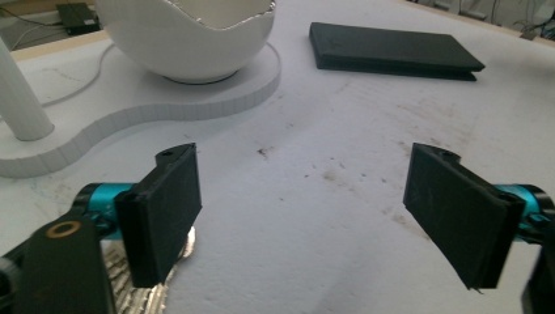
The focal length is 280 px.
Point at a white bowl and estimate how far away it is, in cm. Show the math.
Location: (190, 39)
Edges: (114, 41), (265, 41)
Apparent span = 265 − 114 = 151 px
Real span ≈ 11.1 cm
Depth = focal length × real span ÷ apparent span = 280 × 11.1 ÷ 151 = 20.6 cm
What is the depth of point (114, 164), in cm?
18.1
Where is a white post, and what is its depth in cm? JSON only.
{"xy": [20, 98], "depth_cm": 16.2}
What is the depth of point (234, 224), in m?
0.16
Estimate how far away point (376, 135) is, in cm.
23.4
